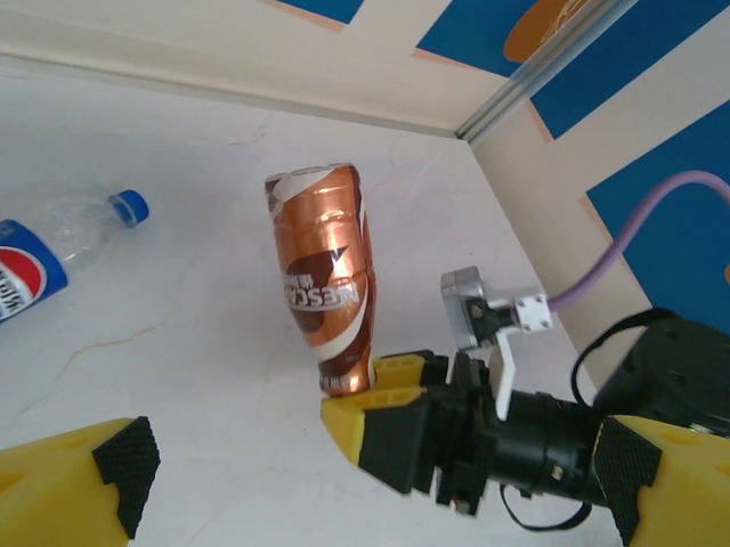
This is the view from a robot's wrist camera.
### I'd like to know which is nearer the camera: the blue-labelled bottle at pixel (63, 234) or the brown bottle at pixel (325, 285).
the brown bottle

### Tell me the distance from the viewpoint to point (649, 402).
approx. 20 cm

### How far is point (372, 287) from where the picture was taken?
approx. 26 cm

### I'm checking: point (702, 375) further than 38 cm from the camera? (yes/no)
no

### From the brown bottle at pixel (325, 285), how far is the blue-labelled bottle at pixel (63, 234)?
approx. 23 cm

